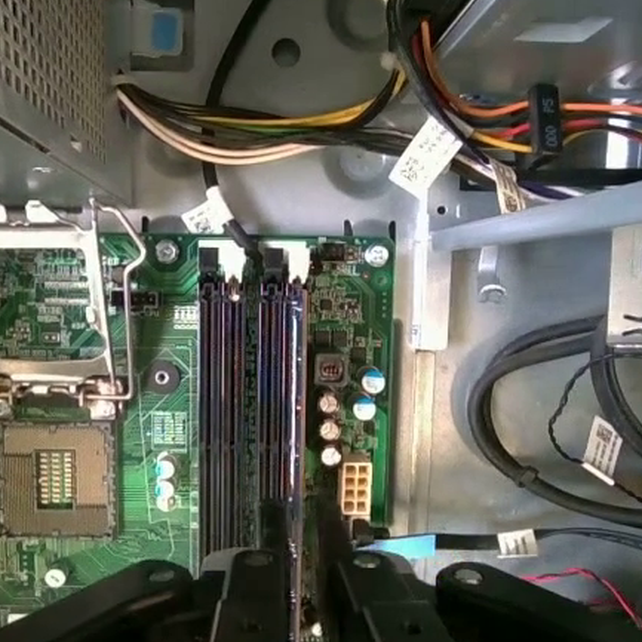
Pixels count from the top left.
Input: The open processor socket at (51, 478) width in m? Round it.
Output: around 0.04 m
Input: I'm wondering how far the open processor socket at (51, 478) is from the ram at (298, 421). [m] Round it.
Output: around 0.09 m
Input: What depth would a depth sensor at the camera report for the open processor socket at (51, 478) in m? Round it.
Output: around 0.21 m
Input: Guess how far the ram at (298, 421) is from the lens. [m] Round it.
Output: around 0.19 m
